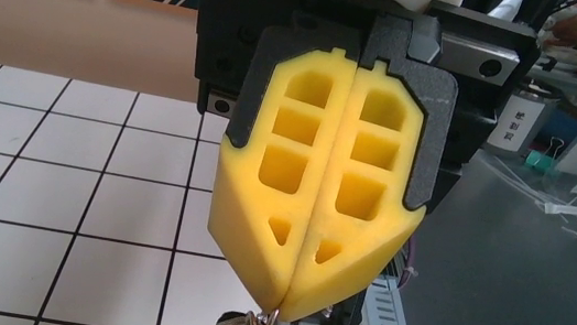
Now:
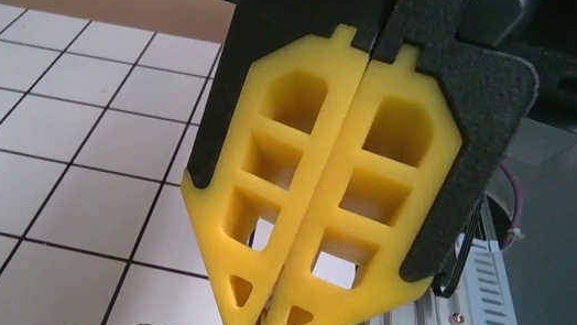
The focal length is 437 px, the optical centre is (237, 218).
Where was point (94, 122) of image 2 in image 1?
[3, 172]
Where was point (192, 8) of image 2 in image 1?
[109, 56]
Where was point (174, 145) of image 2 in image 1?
[89, 195]
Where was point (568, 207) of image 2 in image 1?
[453, 245]
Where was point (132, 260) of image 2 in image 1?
[42, 316]
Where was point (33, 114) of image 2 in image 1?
out of view
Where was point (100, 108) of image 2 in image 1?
[11, 156]
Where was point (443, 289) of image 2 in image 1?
out of view
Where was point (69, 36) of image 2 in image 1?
out of view
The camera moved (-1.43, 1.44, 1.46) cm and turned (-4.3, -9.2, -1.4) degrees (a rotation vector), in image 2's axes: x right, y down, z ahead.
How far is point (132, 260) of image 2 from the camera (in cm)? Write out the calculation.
Match in image 1: (42, 316)
Lens distortion: small
With the camera's turn undone = (42, 316) rotated by (4.3, 9.2, 1.4) degrees = (121, 274)
Disparity in y = 274 - 260 = 14 px
Pixels from centre = 274 - 218 = 56 px
Depth = (focal length * move down - pixels from centre * move ahead) / disparity = (437 * 1.44 - 56 * 1.46) / 14 = (629.28 - 81.76) / 14 = 547.52 / 14 = 39.1 cm
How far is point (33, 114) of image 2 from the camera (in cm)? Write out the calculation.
Match in image 1: out of view, so can't triangulate
Estimated depth: about 49.6 cm
